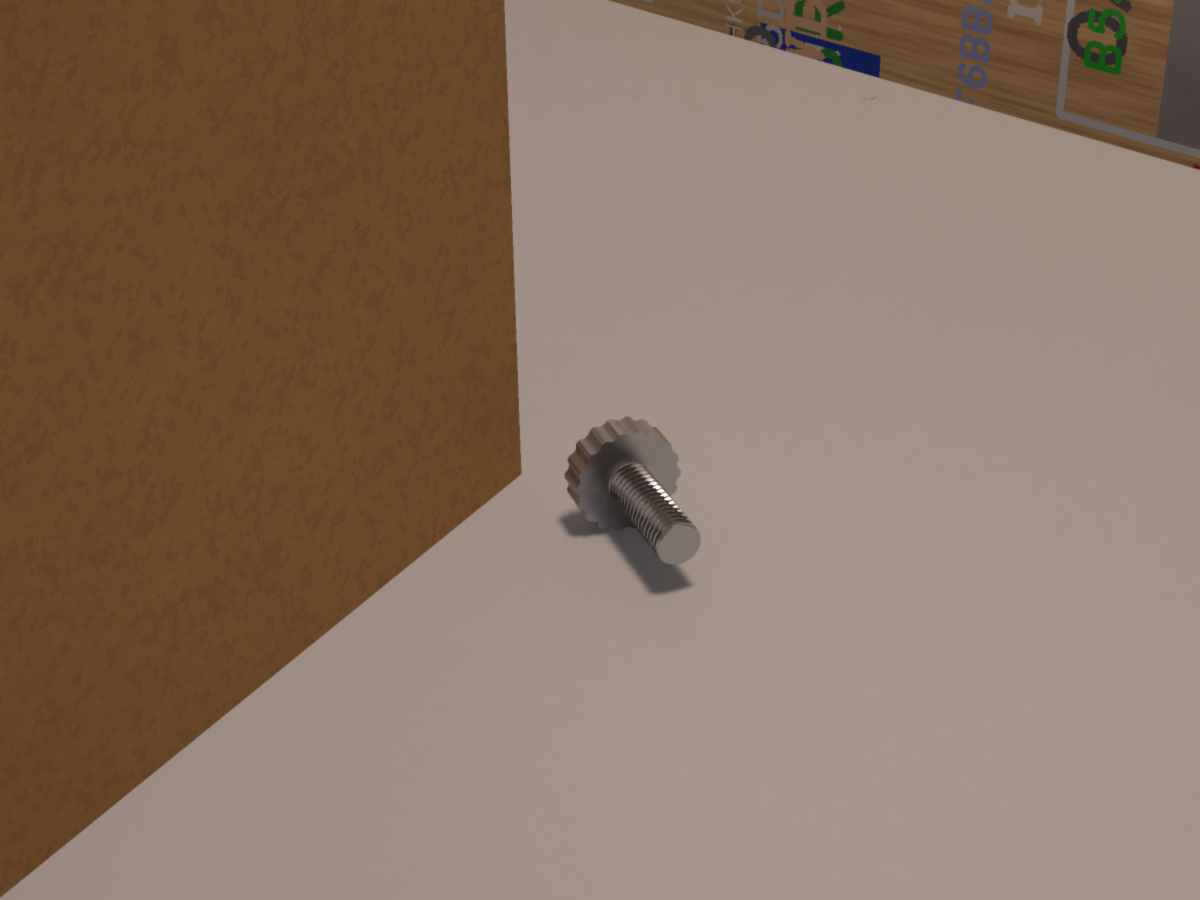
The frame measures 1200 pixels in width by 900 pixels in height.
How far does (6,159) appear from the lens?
31.1 centimetres

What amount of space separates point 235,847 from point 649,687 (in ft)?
0.280

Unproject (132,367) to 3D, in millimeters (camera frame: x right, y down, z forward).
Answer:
(-78, -14, 347)

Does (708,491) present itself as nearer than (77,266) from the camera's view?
No

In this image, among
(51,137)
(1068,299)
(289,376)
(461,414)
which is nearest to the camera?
(51,137)

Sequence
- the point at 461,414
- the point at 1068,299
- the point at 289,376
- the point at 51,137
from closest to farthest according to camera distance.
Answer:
the point at 51,137 → the point at 289,376 → the point at 461,414 → the point at 1068,299

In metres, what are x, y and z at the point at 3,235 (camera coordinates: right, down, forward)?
(-0.090, -0.032, 0.314)

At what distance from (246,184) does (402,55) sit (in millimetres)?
47

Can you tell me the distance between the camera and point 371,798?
0.374 metres

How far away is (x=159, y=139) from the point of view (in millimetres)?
338

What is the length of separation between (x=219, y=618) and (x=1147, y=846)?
17.1 cm

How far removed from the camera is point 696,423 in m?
0.489

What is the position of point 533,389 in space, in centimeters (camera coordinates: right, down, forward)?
(-1.6, -1.5, 50.5)

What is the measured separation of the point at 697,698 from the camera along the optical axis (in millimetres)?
398

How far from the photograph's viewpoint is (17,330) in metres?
0.322

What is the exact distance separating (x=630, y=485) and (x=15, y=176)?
16.1 centimetres

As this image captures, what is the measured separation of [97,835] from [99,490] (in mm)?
64

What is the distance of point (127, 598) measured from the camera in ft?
1.185

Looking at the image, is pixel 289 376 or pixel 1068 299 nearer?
pixel 289 376

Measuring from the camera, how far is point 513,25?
2.412 feet

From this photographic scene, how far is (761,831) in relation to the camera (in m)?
0.365

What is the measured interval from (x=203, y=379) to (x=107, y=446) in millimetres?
24
